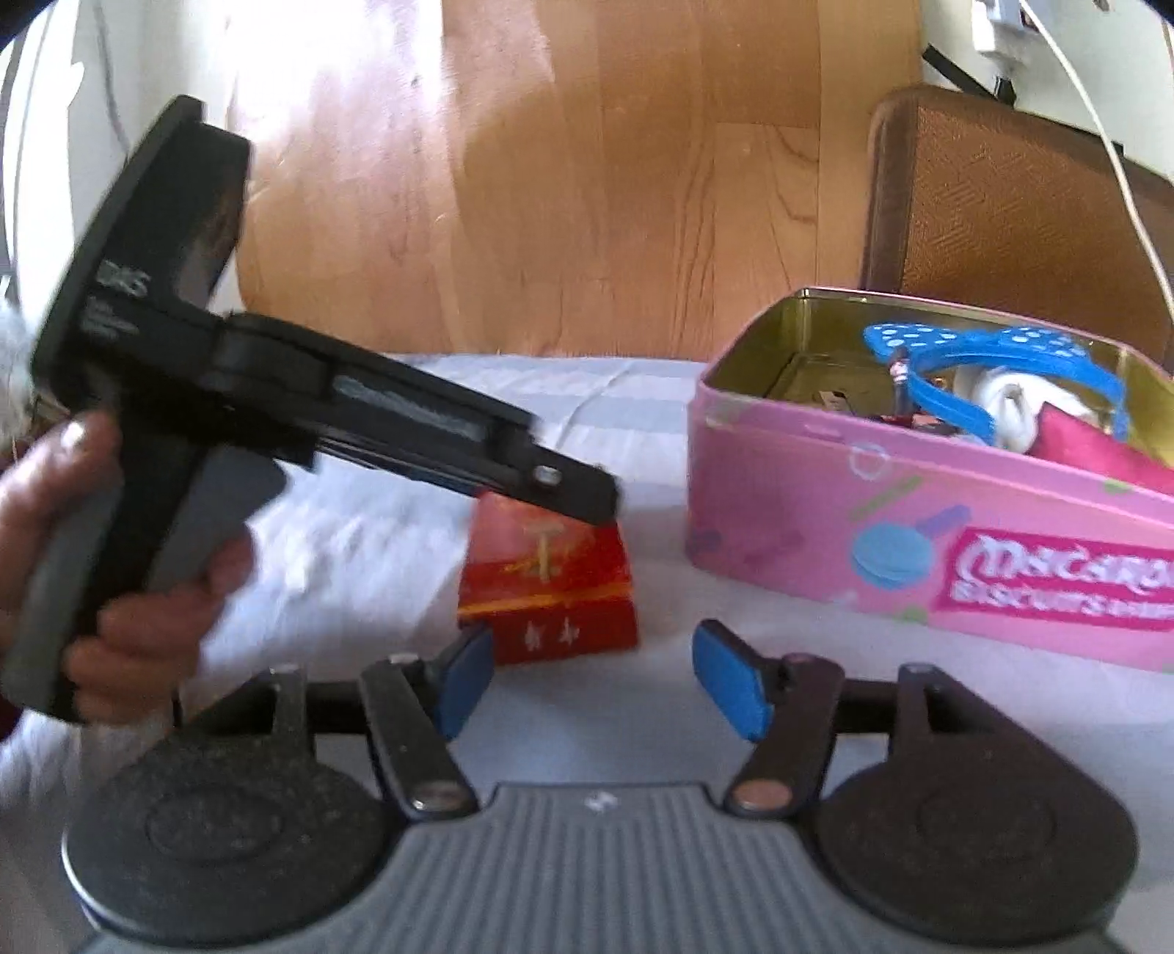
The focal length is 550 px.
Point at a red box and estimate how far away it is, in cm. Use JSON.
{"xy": [551, 588], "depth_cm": 16.4}
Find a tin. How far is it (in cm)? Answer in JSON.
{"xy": [808, 514], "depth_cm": 17.1}
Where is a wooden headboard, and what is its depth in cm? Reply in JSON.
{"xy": [588, 184], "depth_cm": 40.8}
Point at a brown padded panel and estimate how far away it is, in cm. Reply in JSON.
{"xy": [1013, 199], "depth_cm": 29.4}
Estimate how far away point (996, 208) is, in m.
0.305
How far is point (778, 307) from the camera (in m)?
0.320
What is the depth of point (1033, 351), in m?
0.237
